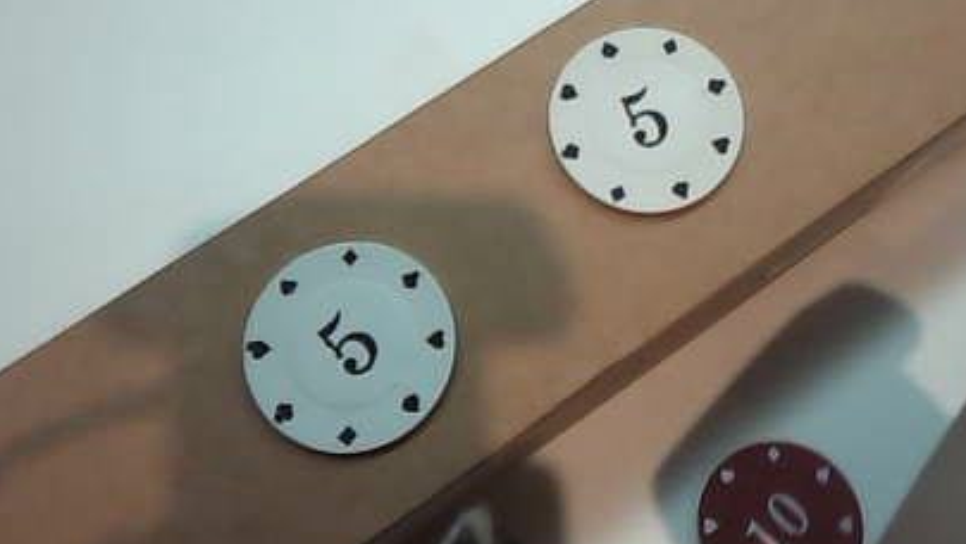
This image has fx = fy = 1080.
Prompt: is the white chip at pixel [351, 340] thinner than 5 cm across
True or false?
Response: True.

